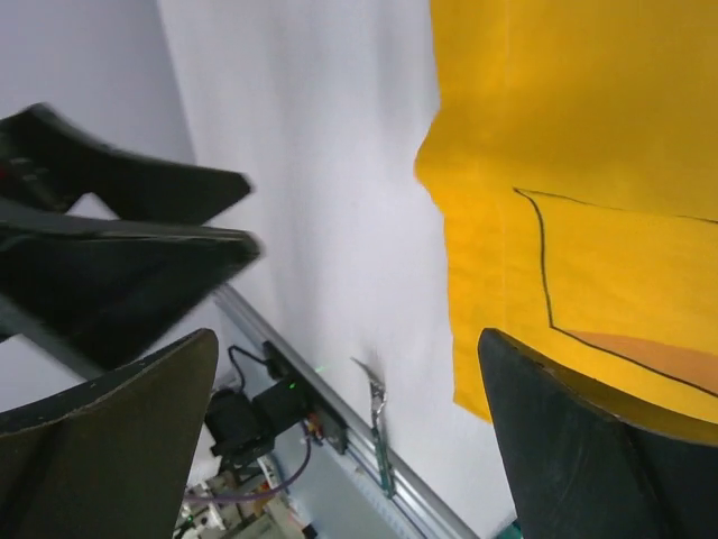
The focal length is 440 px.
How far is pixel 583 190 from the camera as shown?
7.61 inches

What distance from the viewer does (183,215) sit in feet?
0.87

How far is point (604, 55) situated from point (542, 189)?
61 millimetres

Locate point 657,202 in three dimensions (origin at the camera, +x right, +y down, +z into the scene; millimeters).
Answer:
(118, -28, 171)

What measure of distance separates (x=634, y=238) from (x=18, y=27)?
63.8 cm

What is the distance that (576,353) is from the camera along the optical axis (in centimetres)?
23.1

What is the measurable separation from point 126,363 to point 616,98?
22.2 cm

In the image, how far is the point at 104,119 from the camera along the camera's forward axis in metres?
0.58

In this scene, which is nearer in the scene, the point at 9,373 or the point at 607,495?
the point at 607,495

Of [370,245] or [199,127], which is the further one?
[199,127]

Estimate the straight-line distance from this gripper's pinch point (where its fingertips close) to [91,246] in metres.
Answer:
0.10

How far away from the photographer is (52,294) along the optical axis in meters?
0.17

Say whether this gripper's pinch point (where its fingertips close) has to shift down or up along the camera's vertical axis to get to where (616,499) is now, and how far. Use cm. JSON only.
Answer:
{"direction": "down", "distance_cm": 1.7}

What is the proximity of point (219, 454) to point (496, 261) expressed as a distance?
1.397ft

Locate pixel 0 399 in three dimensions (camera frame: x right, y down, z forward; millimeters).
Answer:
(-544, 191, 660)

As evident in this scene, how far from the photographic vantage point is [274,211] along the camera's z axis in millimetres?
468

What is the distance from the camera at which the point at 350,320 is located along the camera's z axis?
429 mm

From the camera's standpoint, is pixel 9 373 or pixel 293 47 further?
pixel 9 373

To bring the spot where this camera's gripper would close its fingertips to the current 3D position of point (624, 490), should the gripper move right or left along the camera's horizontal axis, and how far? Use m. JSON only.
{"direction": "right", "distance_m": 0.046}

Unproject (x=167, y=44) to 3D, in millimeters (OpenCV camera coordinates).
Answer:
(-231, -277, 526)

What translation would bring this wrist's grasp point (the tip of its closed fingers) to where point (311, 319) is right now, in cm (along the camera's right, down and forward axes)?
(-5.1, 3.3, 35.7)

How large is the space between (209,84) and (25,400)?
584mm

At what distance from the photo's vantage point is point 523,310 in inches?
9.79

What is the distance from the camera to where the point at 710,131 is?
149 mm

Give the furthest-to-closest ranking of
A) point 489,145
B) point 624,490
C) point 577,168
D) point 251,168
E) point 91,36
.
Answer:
point 91,36, point 251,168, point 489,145, point 577,168, point 624,490

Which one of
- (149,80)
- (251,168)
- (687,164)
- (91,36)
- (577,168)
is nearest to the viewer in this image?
(687,164)
